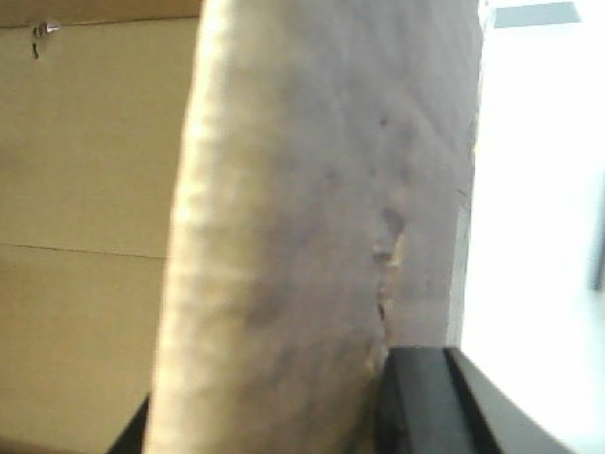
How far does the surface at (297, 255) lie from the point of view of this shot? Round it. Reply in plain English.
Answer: The range from the camera to the surface at (297, 255) is 0.08 m.
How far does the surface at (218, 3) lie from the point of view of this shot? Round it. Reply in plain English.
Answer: The range from the camera to the surface at (218, 3) is 0.07 m.
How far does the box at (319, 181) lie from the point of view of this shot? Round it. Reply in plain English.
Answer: The range from the camera to the box at (319, 181) is 0.08 m.
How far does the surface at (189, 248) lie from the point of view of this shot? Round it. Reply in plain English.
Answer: The range from the camera to the surface at (189, 248) is 0.07 m.
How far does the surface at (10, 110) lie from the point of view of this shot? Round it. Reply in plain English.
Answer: The range from the camera to the surface at (10, 110) is 0.40 m.
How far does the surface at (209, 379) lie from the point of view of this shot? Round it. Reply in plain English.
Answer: The range from the camera to the surface at (209, 379) is 0.07 m.
